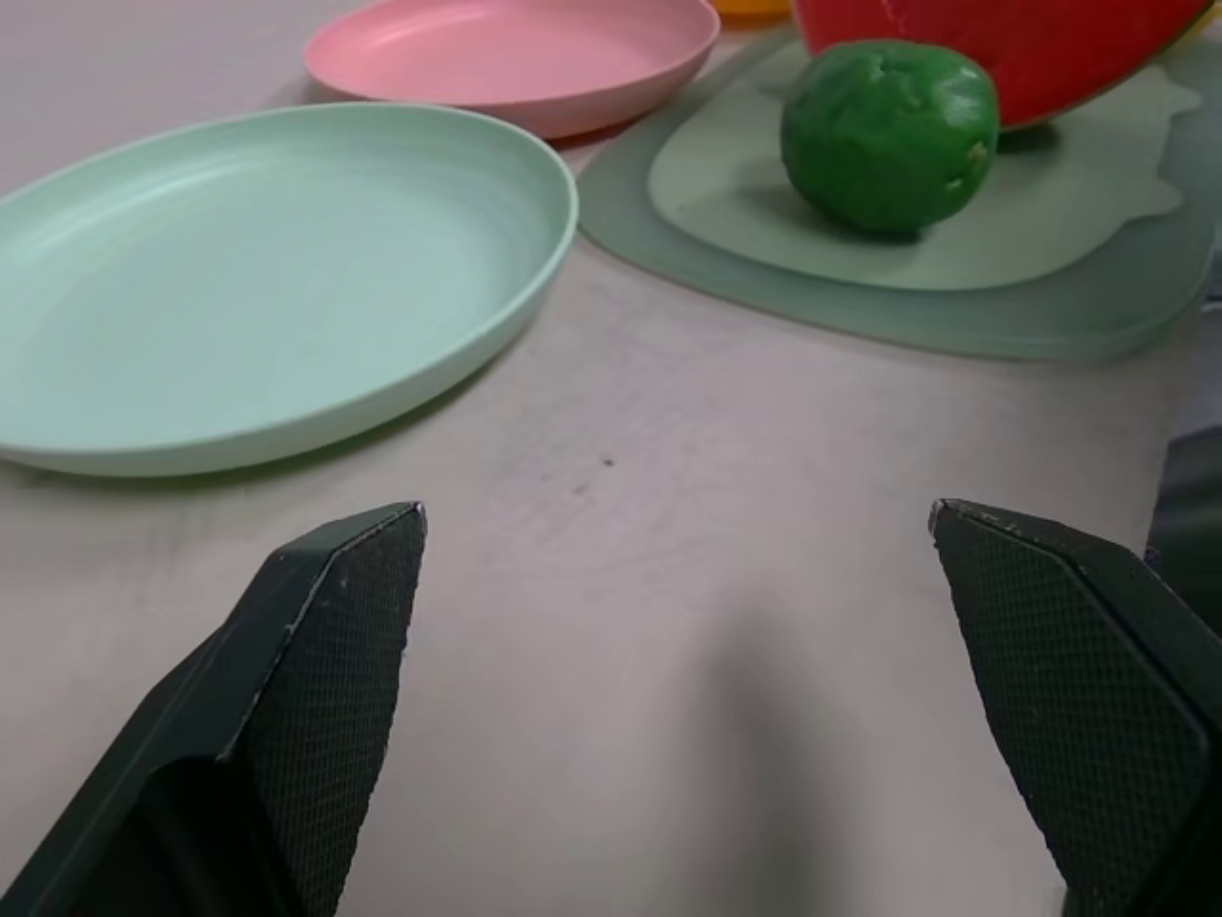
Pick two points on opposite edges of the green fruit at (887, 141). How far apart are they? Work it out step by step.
Actual size ≈ 6.1 cm
Edges: (779, 141), (997, 141)
Size in the image = 997 - 779 = 218 px
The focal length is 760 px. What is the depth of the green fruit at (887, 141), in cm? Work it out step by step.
Depth = focal length · actual size / size in the image = 760 · 6.1 / 218 = 21.3 cm
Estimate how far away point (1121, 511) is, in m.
0.16
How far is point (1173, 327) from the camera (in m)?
0.20
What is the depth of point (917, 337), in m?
0.21
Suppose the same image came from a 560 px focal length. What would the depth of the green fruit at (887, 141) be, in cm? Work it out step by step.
Depth = focal length · actual size / size in the image = 560 · 6.1 / 218 = 15.7 cm
